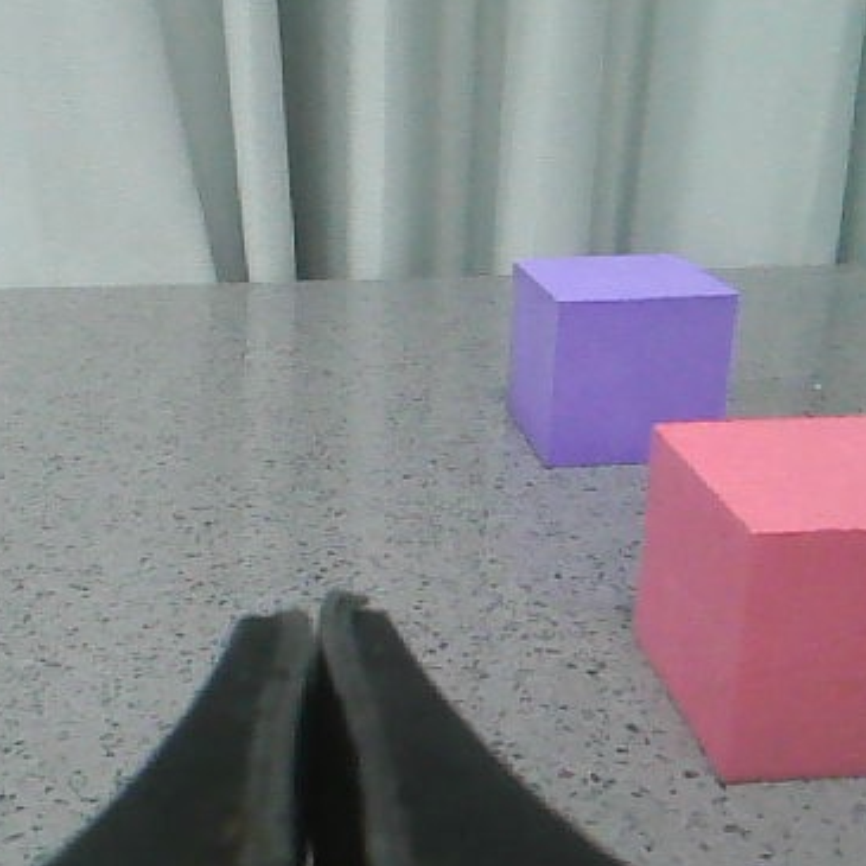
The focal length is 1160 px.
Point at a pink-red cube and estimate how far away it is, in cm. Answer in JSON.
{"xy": [843, 577], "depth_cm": 22.9}
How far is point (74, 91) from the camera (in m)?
0.611
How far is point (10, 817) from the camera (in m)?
0.240
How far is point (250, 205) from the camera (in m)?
0.638
